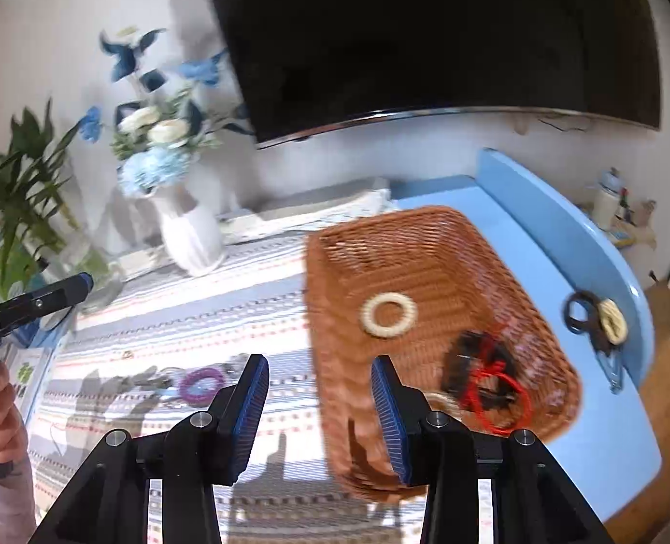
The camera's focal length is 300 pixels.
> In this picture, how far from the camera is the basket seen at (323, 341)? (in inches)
roughly 9.4 inches
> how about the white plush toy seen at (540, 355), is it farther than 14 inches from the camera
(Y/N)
This photo doesn't show any white plush toy.
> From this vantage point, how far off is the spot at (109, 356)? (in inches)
roughly 14.4 inches
